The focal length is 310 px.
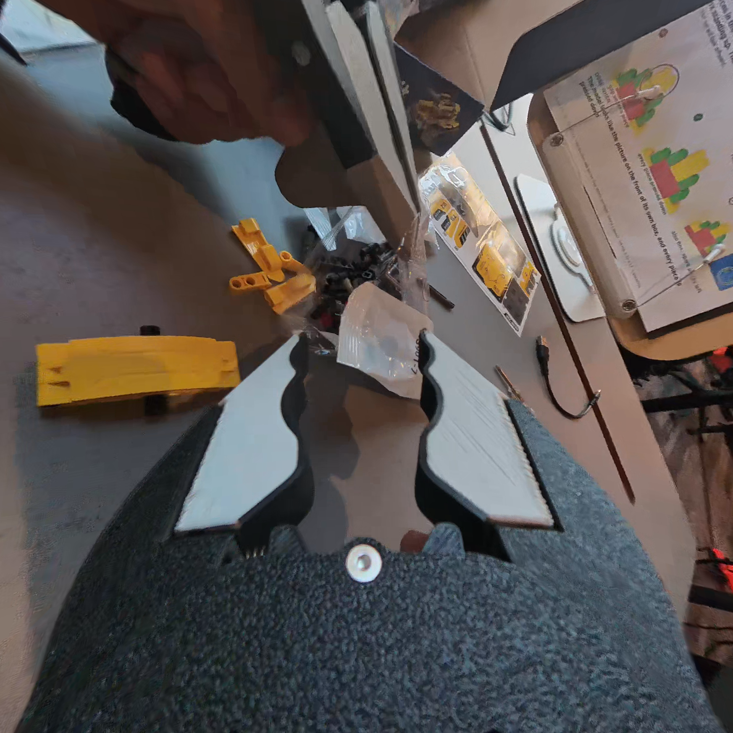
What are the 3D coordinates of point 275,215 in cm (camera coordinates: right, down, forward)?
(-5.8, -9.7, 19.8)

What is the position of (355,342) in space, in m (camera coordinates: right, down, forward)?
(-0.006, -0.012, 0.150)

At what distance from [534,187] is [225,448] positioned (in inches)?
21.75

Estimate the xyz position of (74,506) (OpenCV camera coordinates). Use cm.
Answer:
(-11.0, 5.3, 11.5)

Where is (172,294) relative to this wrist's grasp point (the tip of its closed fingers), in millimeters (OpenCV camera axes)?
(-96, -22, 0)

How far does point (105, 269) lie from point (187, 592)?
0.152 m

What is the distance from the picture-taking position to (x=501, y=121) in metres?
0.440

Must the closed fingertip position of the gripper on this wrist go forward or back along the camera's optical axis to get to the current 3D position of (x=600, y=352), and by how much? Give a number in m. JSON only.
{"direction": "forward", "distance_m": 0.293}

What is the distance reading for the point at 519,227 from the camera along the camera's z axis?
39.9cm

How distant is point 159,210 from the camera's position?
0.160m

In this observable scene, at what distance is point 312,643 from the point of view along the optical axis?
0.043 meters

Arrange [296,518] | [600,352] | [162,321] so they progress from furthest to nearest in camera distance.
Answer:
[600,352], [162,321], [296,518]

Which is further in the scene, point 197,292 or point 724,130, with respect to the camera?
point 724,130

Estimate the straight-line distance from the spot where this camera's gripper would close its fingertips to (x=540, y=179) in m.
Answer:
0.521

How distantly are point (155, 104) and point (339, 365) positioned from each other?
0.149 meters

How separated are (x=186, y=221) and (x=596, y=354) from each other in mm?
507

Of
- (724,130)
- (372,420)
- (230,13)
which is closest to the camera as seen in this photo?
(230,13)

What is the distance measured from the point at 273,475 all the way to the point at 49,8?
0.637ft

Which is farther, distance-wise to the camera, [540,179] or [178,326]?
[540,179]

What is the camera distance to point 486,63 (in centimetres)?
29.4

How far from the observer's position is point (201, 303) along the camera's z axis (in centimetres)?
16.0

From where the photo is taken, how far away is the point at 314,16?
0.282 ft

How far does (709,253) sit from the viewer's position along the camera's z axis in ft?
0.987

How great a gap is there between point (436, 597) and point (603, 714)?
22 millimetres

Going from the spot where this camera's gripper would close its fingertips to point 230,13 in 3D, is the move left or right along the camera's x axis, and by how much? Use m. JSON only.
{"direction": "left", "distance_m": 0.042}

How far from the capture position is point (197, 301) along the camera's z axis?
0.158 metres

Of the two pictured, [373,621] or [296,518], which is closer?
[373,621]
